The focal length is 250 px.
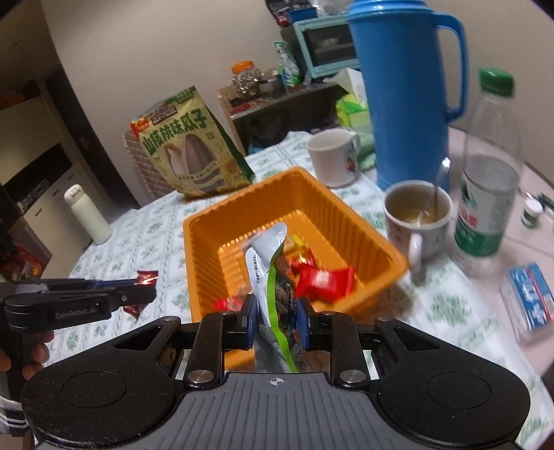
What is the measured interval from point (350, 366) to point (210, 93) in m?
1.43

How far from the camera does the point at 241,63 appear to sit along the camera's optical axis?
103.4cm

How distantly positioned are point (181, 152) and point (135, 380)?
516 mm

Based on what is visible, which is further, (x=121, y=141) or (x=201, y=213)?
(x=121, y=141)

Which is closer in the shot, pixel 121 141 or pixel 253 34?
pixel 253 34

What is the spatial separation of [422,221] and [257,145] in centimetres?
105.9

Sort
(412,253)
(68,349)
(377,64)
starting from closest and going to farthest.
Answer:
(412,253), (377,64), (68,349)

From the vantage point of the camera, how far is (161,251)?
48.5 cm

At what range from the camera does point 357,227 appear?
0.28 metres

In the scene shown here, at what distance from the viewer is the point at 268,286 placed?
0.12m

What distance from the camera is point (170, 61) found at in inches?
40.51

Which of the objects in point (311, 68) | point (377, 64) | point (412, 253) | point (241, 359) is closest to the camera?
point (241, 359)

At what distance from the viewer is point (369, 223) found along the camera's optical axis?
1.174ft

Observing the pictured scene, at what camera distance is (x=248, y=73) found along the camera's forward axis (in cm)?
104.3

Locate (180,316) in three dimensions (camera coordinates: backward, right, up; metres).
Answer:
(-0.344, -0.137, -0.110)

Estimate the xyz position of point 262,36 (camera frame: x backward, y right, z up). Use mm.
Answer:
(-1047, -70, 1060)

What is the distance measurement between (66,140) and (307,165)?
10.644 feet

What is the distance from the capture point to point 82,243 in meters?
2.22

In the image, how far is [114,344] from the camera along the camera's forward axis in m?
0.06

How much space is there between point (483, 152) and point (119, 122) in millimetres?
1553

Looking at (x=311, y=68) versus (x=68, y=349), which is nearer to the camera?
(x=68, y=349)

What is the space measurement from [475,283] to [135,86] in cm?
154.4

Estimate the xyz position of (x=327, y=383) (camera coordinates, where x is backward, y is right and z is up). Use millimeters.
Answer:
(-55, 12, -35)
